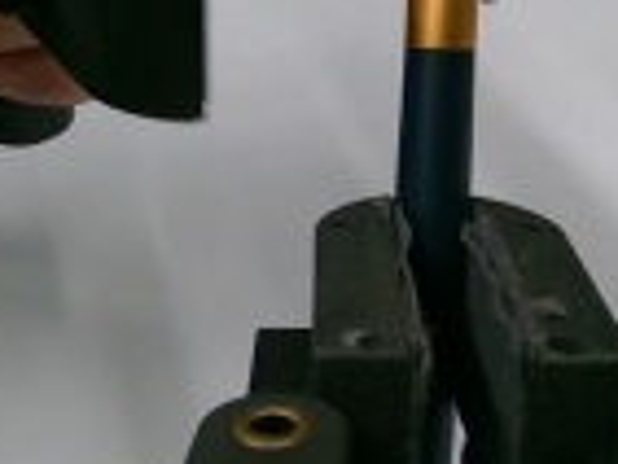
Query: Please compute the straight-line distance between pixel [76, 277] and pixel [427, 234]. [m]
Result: 0.239 metres
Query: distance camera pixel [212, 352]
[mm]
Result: 270 millimetres
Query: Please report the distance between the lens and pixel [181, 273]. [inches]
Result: 11.8 inches
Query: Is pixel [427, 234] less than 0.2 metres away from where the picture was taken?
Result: yes
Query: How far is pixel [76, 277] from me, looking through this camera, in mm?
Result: 309 millimetres
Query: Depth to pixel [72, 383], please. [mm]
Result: 273 millimetres
